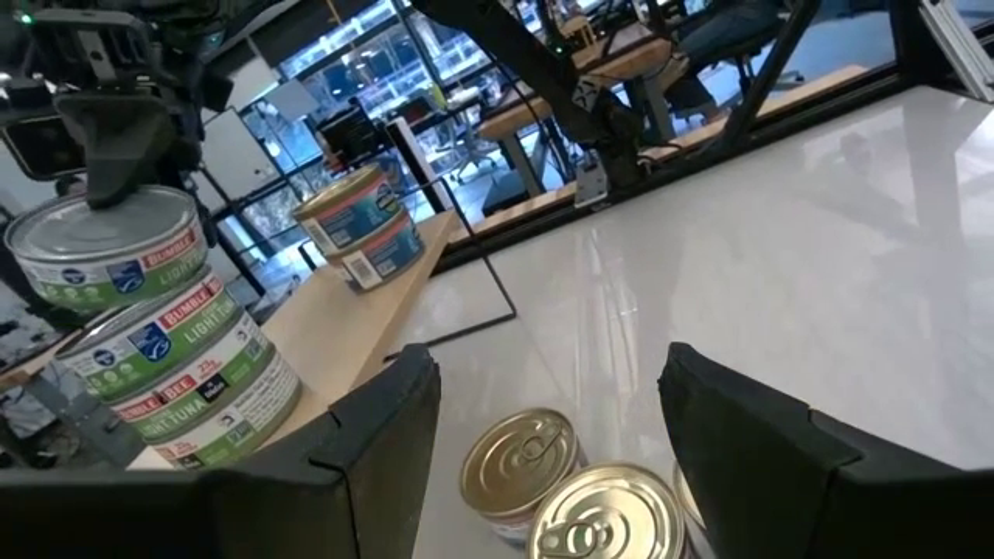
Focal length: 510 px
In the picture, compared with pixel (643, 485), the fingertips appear higher.
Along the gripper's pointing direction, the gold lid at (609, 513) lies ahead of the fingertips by 11.4 centimetres.
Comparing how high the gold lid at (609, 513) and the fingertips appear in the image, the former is lower.
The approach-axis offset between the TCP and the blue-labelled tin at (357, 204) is 31.9 centimetres.
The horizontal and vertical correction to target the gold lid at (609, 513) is 4.7 centimetres right and 15.1 centimetres down.
